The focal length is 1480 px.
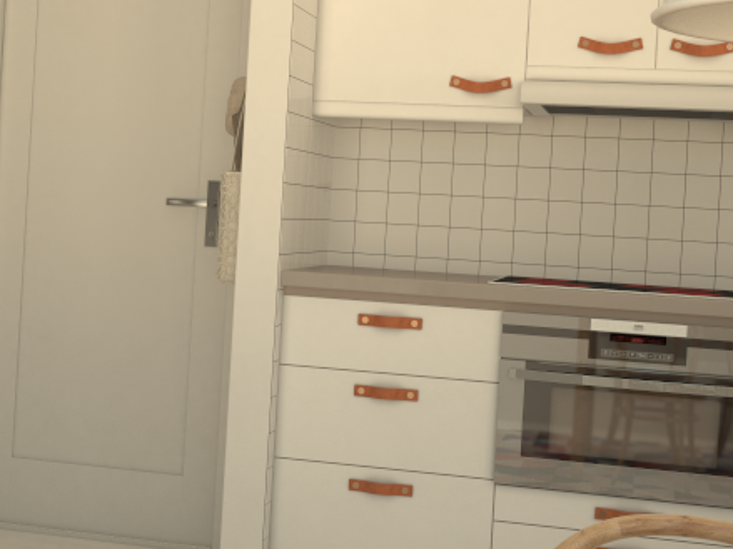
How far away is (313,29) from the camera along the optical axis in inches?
164

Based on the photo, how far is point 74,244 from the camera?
4.76 m

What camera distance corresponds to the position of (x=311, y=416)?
4022 millimetres

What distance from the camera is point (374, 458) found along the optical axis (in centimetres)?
399

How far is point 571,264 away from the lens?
4.44m

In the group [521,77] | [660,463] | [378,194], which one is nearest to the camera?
[660,463]

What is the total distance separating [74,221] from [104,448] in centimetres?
74

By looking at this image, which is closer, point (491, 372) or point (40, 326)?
point (491, 372)

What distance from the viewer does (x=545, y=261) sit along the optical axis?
4449 mm

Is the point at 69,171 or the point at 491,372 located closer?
the point at 491,372

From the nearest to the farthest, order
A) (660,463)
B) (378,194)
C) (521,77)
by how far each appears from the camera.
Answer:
(660,463) < (521,77) < (378,194)

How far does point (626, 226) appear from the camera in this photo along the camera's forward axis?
4.40 m

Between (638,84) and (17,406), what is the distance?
2256mm

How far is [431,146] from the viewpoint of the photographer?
14.8ft

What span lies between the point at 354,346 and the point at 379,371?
0.31 feet

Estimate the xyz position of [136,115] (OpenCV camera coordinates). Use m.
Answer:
(-0.74, -0.51, 4.71)

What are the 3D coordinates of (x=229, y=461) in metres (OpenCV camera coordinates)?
(-0.37, 0.50, 4.01)

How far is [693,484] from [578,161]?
1063 mm

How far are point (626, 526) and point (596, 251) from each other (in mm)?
3004

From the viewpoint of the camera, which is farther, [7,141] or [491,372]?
[7,141]

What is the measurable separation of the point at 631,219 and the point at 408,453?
1.01 meters

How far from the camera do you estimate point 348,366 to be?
4.00 metres

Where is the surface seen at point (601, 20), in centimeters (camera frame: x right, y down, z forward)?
(64, -69, 407)
